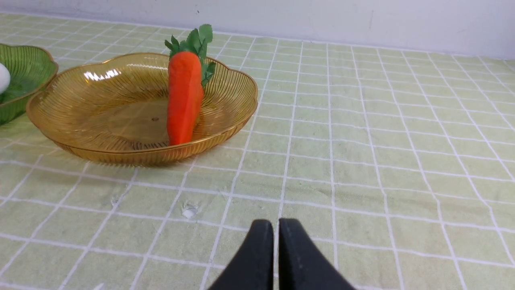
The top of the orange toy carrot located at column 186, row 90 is 7.5 cm above the table.
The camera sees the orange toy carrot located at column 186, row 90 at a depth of 40.2 cm.
